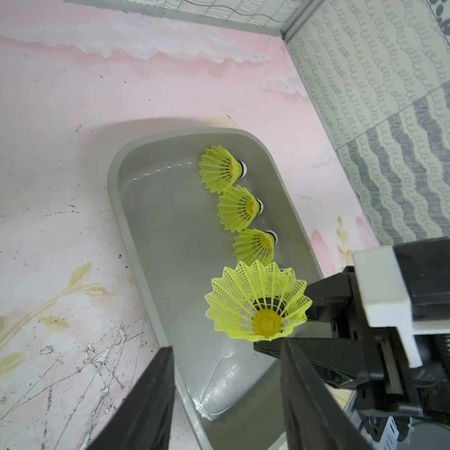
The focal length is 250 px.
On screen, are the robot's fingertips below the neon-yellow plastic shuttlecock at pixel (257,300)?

Yes.

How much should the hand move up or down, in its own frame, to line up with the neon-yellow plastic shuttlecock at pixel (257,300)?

Down: 2.0 in.

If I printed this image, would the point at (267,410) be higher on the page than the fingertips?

No.

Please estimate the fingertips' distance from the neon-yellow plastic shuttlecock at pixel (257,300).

3.9 in.

